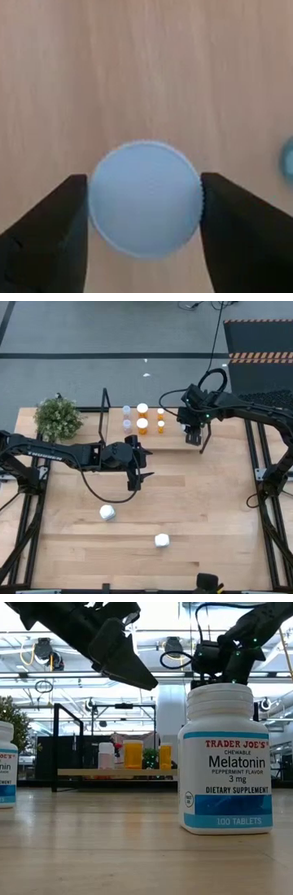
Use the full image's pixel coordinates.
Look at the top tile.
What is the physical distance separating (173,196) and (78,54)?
0.082m

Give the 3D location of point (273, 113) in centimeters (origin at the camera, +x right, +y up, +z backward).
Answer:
(4.9, 1.3, -18.4)

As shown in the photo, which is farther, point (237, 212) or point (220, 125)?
point (220, 125)

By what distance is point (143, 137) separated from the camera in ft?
0.569

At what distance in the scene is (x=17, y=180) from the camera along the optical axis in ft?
0.537

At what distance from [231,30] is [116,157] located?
9.6cm

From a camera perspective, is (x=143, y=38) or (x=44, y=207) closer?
(x=44, y=207)

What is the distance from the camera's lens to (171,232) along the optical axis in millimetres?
106

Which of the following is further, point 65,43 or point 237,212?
point 65,43

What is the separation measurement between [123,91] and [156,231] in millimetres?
77

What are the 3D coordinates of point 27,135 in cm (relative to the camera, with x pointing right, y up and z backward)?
(-4.4, 0.4, -16.4)

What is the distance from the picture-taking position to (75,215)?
0.082 metres

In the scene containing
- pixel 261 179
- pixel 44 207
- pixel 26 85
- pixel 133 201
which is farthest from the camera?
pixel 261 179

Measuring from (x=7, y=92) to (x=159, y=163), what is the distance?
0.080 metres

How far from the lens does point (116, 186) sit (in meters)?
0.105

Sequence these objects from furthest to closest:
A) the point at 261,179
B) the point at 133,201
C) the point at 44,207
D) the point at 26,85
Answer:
the point at 261,179, the point at 26,85, the point at 133,201, the point at 44,207

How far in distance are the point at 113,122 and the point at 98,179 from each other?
6.8cm

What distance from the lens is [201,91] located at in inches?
6.99

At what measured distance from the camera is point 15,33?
16.0 cm

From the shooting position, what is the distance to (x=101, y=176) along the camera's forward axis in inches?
4.14

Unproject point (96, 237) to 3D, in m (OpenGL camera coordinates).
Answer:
(-0.019, -0.033, -0.171)

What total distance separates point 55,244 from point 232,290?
3.7 cm

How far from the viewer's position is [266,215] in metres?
0.085
